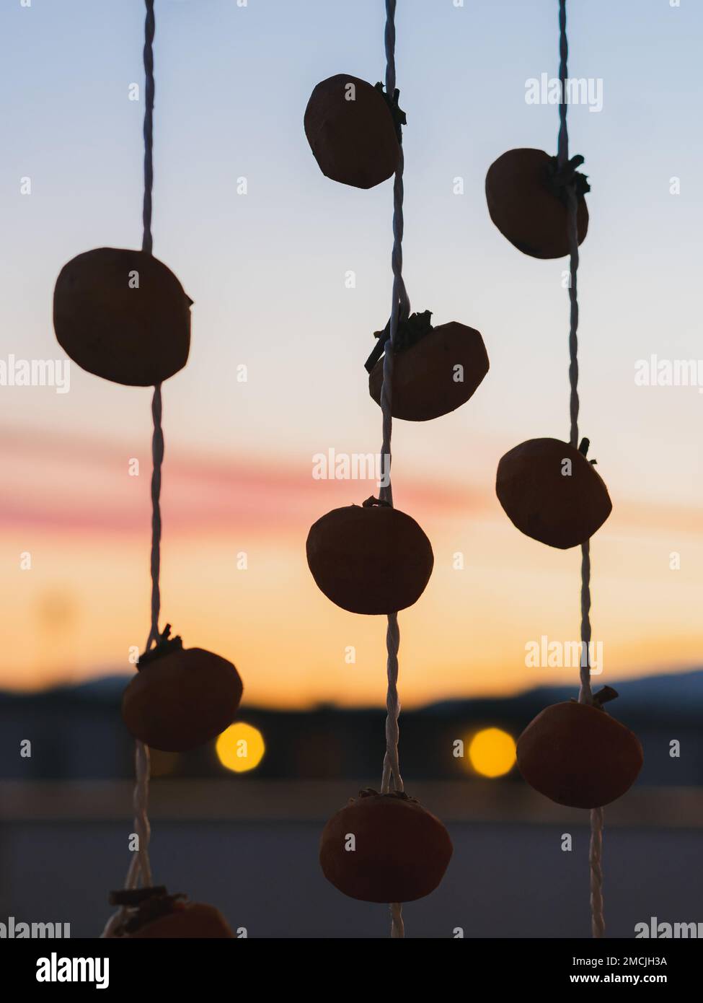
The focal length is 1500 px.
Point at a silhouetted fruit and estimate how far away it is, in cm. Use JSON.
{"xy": [122, 316], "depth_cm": 64.6}
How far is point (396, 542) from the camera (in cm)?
67.5
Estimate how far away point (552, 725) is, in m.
0.71
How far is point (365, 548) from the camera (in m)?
0.67
